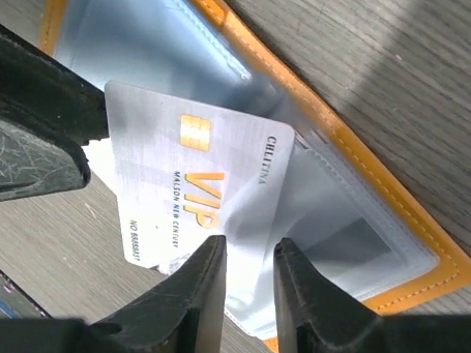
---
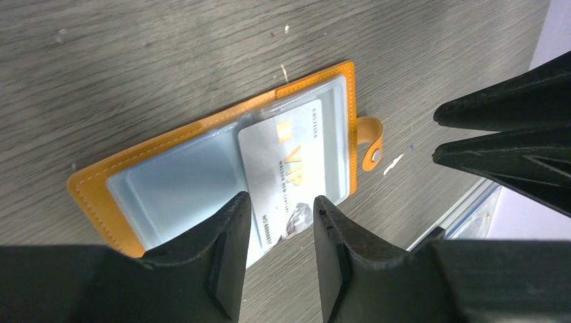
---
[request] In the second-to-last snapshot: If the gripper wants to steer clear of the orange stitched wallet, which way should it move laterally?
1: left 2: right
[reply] 2
